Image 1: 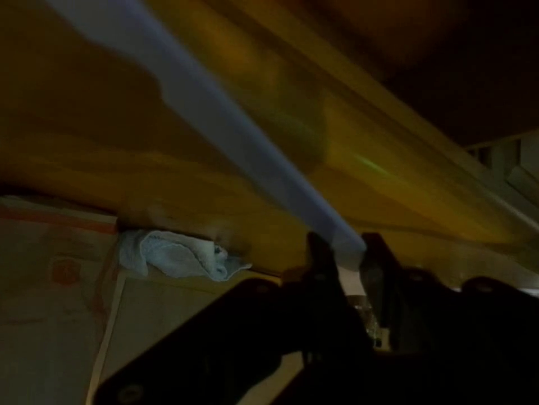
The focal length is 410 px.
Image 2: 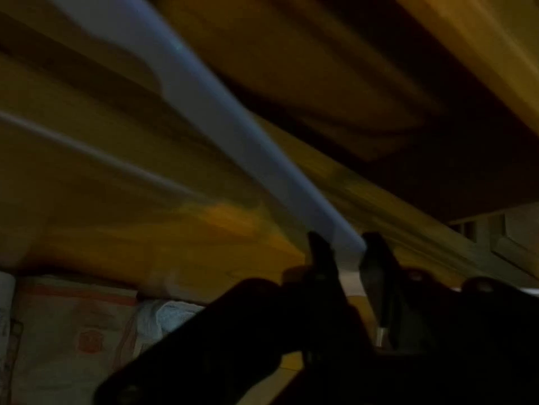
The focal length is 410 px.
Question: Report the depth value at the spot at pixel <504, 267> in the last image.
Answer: 18.6 in.

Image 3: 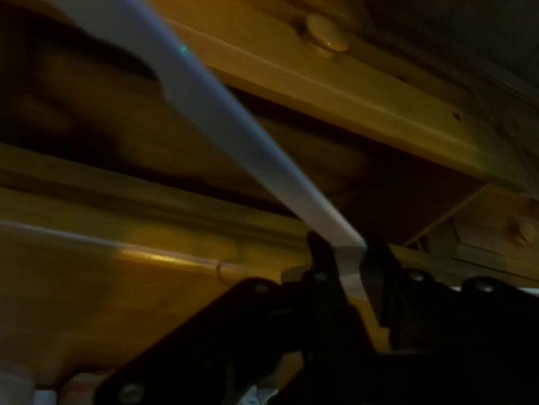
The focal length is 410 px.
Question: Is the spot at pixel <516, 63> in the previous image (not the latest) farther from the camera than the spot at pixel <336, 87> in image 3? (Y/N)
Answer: N.

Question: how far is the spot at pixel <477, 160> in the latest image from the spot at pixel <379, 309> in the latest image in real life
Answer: 12.4 in.

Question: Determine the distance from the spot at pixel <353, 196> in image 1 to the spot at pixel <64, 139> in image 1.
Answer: 6.3 in.

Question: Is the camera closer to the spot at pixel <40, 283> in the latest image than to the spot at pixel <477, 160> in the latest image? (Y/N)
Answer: Y.

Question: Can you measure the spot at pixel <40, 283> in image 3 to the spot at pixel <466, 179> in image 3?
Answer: 16.6 in.

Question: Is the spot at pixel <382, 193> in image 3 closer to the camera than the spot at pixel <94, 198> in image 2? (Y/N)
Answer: N.

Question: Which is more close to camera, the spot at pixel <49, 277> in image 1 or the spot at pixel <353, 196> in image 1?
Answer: The spot at pixel <353, 196> in image 1.

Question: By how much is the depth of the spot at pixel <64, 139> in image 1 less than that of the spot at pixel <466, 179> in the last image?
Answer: 9.4 in.

